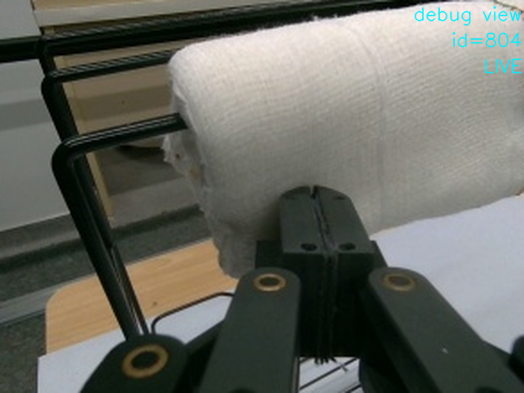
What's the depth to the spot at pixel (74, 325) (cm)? Roughly 38.1cm.
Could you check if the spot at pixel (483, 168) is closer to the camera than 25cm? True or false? True.
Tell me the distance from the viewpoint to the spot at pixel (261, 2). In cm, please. Roughly 125.4cm.
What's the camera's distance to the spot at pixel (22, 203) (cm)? Roughly 126.6cm.
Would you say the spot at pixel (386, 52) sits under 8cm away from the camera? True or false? False.
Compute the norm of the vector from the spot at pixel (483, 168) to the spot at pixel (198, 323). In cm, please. Roughly 28.8cm.
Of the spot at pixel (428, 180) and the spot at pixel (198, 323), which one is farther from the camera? The spot at pixel (198, 323).
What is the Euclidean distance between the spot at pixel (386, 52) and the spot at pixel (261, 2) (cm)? Roughly 128.3cm.
